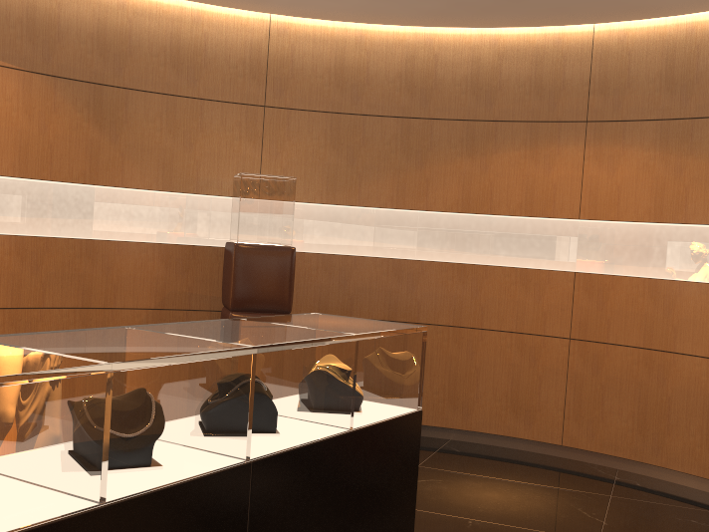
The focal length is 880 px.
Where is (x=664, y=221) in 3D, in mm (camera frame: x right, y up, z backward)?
(2235, 319, -6340)

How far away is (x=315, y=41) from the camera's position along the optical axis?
7.16 metres

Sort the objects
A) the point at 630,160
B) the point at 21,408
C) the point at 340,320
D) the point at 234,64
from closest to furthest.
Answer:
the point at 21,408
the point at 340,320
the point at 630,160
the point at 234,64

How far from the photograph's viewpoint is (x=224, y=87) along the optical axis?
23.0ft

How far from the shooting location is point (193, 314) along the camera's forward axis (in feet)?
23.0

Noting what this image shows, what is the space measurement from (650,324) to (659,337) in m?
0.11

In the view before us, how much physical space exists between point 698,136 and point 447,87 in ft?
6.53

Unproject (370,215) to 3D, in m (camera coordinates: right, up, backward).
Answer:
(0.14, 0.41, -7.24)

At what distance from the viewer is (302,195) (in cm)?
720

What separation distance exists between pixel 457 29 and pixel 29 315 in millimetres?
3950

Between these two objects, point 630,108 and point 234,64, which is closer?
point 630,108

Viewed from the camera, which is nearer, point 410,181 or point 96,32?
point 96,32

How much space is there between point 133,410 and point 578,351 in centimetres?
493

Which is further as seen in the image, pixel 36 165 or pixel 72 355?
pixel 36 165

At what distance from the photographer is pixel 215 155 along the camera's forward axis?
7017mm

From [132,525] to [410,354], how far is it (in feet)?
5.45

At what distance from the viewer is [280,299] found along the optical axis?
20.8 feet

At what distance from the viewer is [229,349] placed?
2.73 m

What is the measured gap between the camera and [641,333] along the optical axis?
6.44 meters

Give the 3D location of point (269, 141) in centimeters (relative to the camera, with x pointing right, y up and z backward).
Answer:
(-69, 100, -714)

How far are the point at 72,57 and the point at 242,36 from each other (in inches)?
52.9

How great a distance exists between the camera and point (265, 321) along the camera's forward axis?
12.0ft

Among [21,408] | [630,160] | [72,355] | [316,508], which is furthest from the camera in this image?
[630,160]
